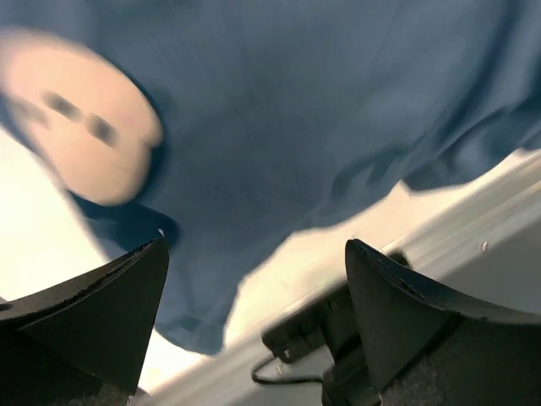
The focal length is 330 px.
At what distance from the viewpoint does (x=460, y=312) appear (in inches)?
2.73

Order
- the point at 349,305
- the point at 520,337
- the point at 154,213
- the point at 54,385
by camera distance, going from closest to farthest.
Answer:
1. the point at 520,337
2. the point at 54,385
3. the point at 154,213
4. the point at 349,305

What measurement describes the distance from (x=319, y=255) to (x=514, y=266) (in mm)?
281

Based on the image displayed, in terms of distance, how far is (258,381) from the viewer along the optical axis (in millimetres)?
448

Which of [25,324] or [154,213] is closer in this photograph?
[25,324]

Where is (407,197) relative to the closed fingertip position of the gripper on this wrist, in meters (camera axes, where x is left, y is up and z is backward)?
(-0.146, 0.026, -0.203)

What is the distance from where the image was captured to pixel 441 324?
67 mm

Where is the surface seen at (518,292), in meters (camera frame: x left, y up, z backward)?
(-0.327, -0.116, -0.445)

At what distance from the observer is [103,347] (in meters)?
0.091

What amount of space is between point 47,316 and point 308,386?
480 mm

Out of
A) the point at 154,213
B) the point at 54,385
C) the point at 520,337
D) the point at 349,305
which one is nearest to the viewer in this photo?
the point at 520,337

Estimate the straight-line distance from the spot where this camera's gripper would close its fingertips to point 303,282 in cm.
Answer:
23.7

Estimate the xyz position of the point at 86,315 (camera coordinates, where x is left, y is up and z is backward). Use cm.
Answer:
(4.7, -2.8, -8.3)

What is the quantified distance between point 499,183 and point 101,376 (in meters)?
0.406

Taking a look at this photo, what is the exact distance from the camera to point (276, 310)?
15.26 inches

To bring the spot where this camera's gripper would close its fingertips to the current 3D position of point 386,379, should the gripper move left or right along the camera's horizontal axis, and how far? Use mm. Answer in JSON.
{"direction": "right", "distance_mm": 39}

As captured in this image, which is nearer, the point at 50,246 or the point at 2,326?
the point at 2,326

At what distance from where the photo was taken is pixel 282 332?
0.402 metres

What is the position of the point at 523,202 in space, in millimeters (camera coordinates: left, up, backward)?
(-287, 3, -383)

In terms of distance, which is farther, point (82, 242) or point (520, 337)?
point (82, 242)

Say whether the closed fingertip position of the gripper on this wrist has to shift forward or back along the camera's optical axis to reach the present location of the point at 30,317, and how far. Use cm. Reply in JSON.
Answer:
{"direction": "back", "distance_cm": 8.4}

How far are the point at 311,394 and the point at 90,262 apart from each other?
0.358 meters

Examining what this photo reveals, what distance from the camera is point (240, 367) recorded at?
1.402 feet

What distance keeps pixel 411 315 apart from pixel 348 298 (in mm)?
299

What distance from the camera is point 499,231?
400mm

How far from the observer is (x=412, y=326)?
81 mm

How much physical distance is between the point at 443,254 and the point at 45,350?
0.416 metres
